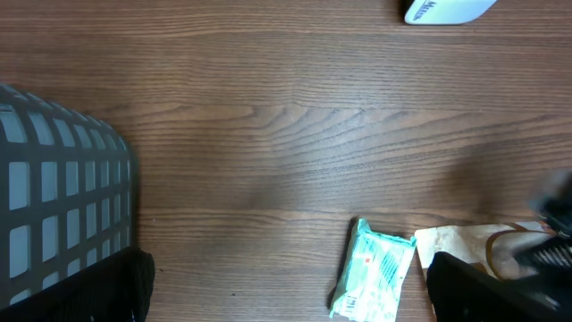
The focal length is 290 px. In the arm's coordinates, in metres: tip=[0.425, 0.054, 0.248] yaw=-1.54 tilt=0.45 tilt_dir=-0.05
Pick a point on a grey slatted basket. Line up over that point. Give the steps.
Grey slatted basket: pixel (54, 206)
Where the gripper would land: (277, 188)
Gap right in the picture ≈ -0.143 m
Gap up in the picture ≈ 0.004 m
Picture right, in the arm's axes = (cos(yaw), sin(yaw)) = (cos(-1.54), sin(-1.54)) = (0.031, -1.000)
Picture up, in the arm's axes = (-sin(yaw), cos(yaw)) = (1.000, 0.031)
Move = gap right × picture right + gap up × picture up = -0.143 × (0.031, -1.000) + 0.004 × (1.000, 0.031) = (0.000, 0.143) m
Target = tip + move = (0.425, 0.054) + (0.000, 0.143) = (0.425, 0.197) m
Distance to move = √(0.000² + 0.143²) = 0.143 m
Already lined up (within 0.02 m)? 0.143 ≥ 0.02, so no
